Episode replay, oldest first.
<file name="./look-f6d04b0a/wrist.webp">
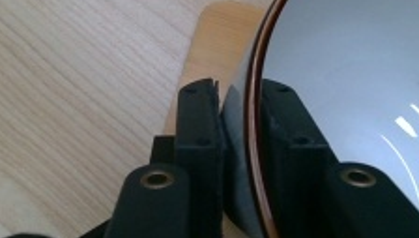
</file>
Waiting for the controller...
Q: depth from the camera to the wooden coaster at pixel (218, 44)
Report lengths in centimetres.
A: 17
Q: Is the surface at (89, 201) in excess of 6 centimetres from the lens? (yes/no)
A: yes
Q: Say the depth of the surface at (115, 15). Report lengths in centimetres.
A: 17
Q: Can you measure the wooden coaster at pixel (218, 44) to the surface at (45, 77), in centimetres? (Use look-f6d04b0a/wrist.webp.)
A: 7
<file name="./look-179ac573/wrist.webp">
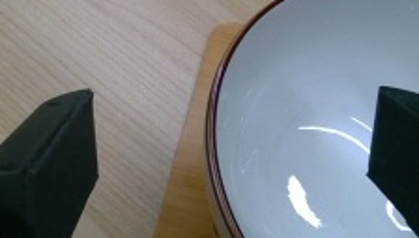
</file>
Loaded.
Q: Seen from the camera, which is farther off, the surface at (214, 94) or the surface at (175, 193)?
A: surface at (175, 193)
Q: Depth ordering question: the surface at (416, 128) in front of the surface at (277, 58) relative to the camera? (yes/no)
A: yes
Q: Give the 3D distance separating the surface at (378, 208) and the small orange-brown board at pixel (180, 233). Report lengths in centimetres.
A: 8
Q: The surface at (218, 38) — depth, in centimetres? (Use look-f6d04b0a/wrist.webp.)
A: 17
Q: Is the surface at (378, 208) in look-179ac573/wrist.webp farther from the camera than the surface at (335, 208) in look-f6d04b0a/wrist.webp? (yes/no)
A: yes
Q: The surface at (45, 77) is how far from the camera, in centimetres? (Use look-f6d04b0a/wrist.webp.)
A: 15
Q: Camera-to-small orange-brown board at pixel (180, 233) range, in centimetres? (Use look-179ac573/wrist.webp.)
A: 16
